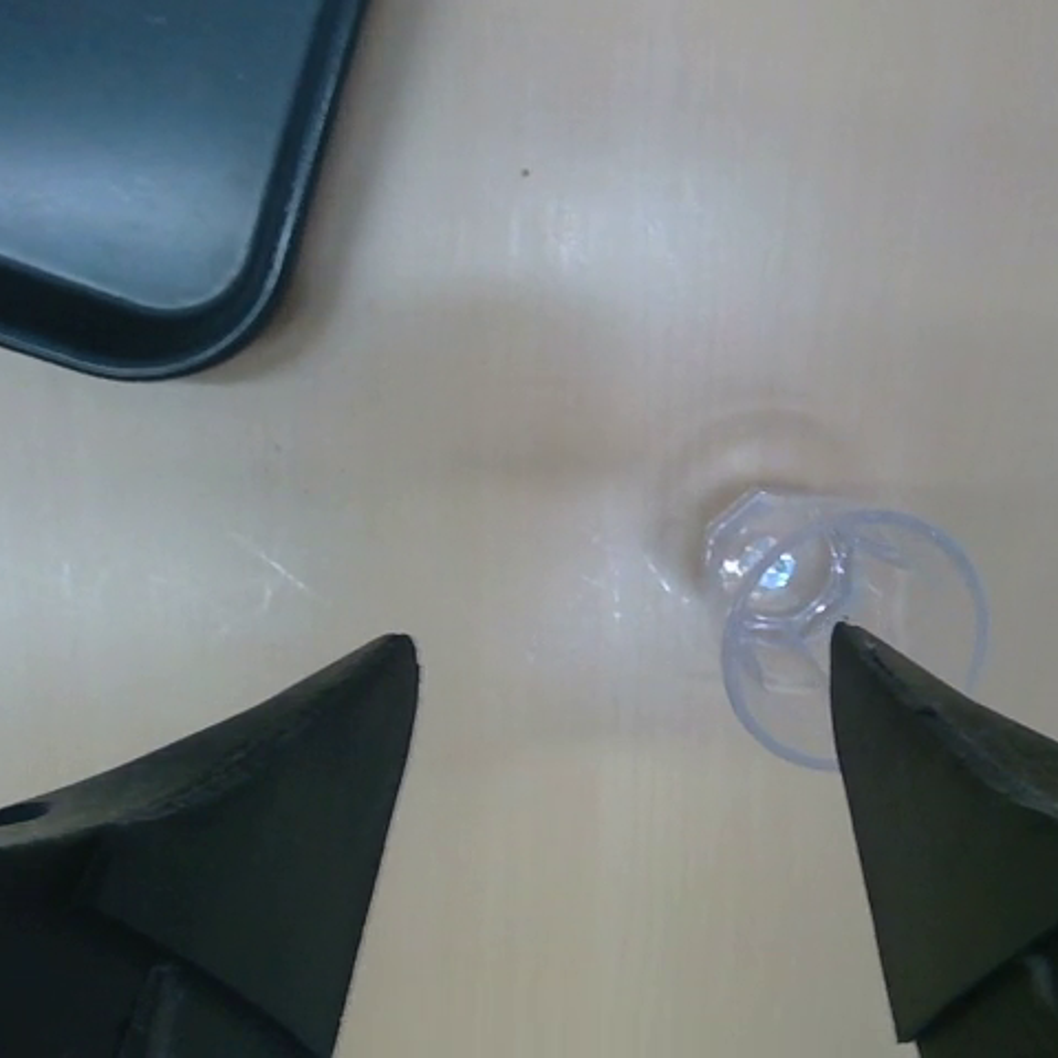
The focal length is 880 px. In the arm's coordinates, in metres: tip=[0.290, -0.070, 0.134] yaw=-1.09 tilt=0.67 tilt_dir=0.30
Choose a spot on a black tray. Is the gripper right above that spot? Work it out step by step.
Black tray: at (131, 142)
Going straight down, the gripper lands at: (582, 523)
Offset right in the image ≈ -0.109 m
Offset up in the image ≈ 0.103 m
Image right, in the arm's axes = (cos(yaw), sin(yaw)) = (cos(-1.09), sin(-1.09)) = (0.462, -0.887)
Image up, in the arm's axes = (-sin(yaw), cos(yaw)) = (0.887, 0.462)
Move = offset right × image right + offset up × image up = -0.109 × (0.462, -0.887) + 0.103 × (0.887, 0.462) = (0.041, 0.144) m
Target = tip + move = (0.290, -0.070) + (0.041, 0.144) = (0.331, 0.074) m
Length of the move = √(0.041² + 0.144²) = 0.150 m
Lined up (within 0.02 m)? 0.150 ≥ 0.02, so no
